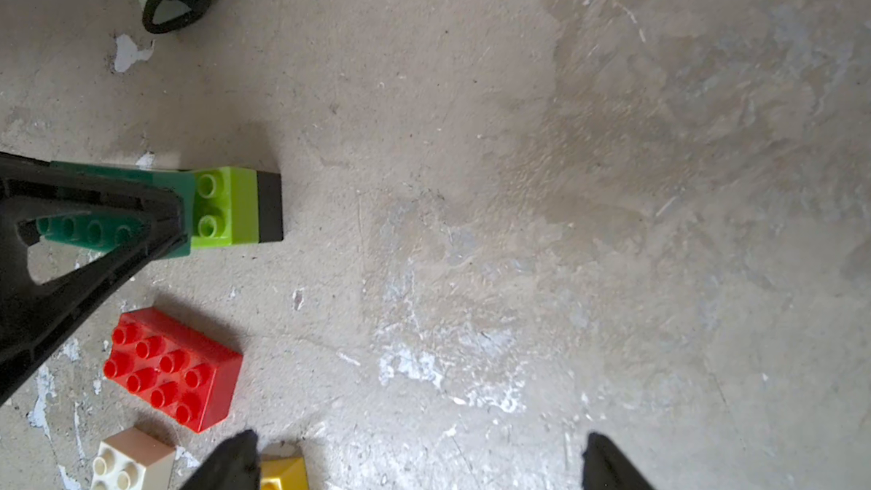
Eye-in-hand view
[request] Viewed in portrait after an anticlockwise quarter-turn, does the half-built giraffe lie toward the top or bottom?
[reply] Bottom.
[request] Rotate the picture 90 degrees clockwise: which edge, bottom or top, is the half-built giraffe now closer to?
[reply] Top.
